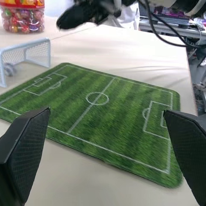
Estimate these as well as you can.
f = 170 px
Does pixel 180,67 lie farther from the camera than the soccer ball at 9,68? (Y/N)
Y
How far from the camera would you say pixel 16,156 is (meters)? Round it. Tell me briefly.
Looking through the camera, pixel 16,156 is about 0.06 meters away.
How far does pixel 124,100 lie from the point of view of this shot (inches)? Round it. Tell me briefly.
Pixel 124,100 sits 10 inches from the camera.
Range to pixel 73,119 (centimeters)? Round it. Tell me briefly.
Pixel 73,119 appears at a camera distance of 21 centimeters.
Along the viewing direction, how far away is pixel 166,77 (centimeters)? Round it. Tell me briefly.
The camera is separated from pixel 166,77 by 36 centimeters.
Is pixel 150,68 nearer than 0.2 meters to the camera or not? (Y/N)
N
